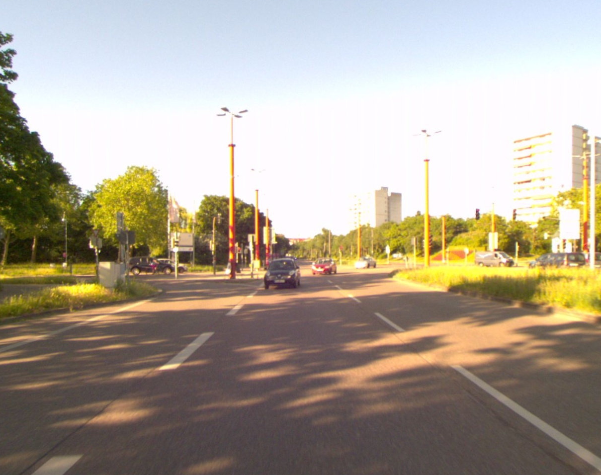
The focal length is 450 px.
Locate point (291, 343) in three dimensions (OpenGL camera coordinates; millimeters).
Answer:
(-195, -2077, -8712)

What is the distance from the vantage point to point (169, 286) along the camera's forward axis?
26703mm

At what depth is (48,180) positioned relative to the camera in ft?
80.6

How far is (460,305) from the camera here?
13676mm

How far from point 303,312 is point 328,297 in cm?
445

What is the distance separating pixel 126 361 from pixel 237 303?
918 cm

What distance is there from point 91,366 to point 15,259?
7939 cm

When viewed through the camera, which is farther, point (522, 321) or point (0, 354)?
point (522, 321)

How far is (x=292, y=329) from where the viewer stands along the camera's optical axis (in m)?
10.4

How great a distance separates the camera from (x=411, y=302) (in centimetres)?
1496

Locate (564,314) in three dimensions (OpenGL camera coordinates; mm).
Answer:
(5897, -1745, -10182)

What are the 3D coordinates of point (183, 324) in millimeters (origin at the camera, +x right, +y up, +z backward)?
(-3127, -2327, -11845)

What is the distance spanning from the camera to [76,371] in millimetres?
6974

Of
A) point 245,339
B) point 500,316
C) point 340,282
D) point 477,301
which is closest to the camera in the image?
point 245,339

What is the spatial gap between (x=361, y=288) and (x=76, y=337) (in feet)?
45.9

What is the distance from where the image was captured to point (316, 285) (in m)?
24.4

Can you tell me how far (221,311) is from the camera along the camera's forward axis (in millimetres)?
14478

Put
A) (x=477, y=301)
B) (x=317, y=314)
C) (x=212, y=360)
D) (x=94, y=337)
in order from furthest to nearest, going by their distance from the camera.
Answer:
(x=477, y=301) → (x=317, y=314) → (x=94, y=337) → (x=212, y=360)

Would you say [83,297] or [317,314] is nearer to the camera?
[317,314]

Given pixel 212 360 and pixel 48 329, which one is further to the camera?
pixel 48 329

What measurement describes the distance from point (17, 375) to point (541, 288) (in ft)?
40.7

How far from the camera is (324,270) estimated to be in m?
40.0

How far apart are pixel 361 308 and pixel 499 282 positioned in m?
5.63
